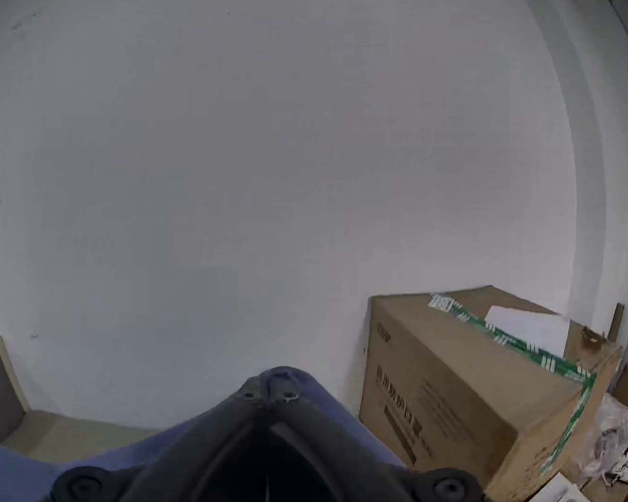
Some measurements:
- point (216, 70)/point (427, 202) farther from lens: point (427, 202)
- measured depth of point (64, 110): 529 mm
- point (216, 70) → point (226, 251) length: 531 mm
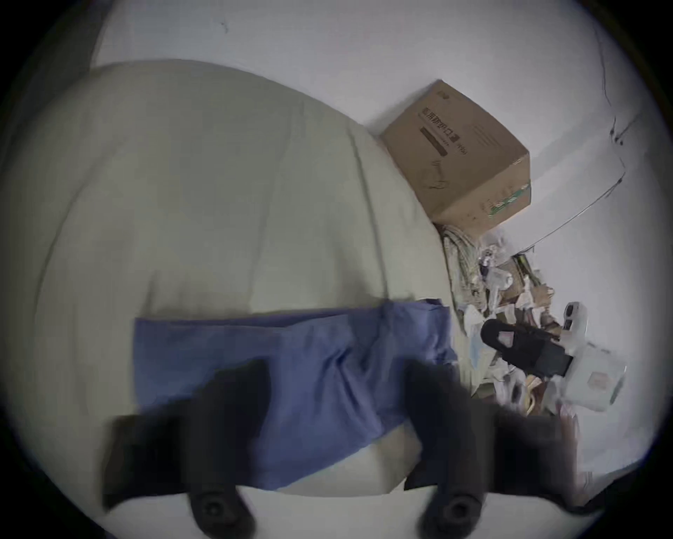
- point (308, 197)/point (362, 108) farther from lens: point (362, 108)
- measured depth of point (188, 177): 191 mm
- point (188, 177) → point (199, 239) length: 99 mm
